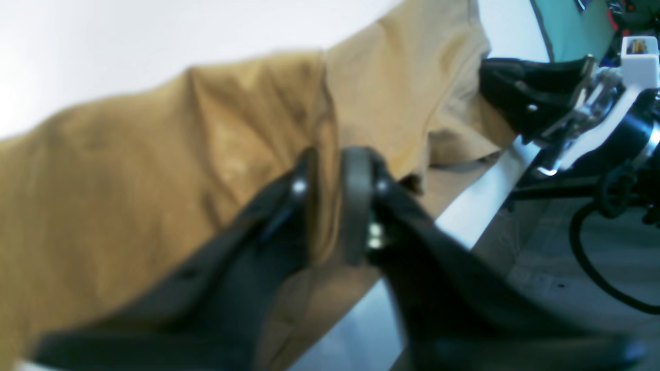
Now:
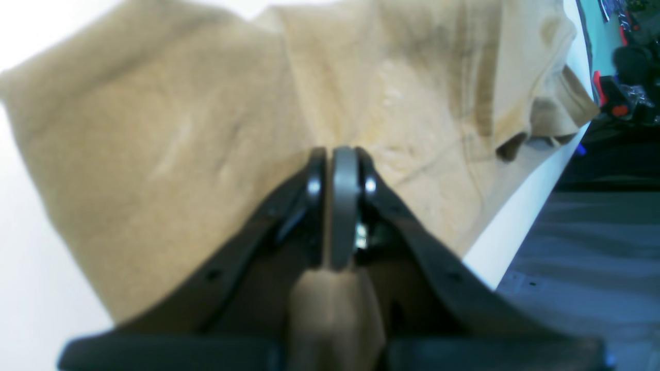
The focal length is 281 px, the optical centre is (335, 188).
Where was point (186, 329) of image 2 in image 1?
on the gripper
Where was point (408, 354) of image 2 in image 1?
on the gripper
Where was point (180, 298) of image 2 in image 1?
on the gripper
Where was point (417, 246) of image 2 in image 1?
on the gripper
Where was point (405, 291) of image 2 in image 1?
on the gripper
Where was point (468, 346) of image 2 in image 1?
on the gripper
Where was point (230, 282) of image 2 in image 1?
on the gripper
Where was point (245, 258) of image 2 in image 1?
on the gripper
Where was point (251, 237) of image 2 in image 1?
on the gripper
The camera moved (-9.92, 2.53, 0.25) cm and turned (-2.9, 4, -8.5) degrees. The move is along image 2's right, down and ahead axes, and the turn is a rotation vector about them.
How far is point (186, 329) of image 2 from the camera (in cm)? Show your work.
Match in image 1: it moves with the camera, so can't triangulate
Depth ≈ 4.8 cm
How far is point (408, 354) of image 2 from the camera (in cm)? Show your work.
Match in image 1: it moves with the camera, so can't triangulate
Depth ≈ 4.0 cm
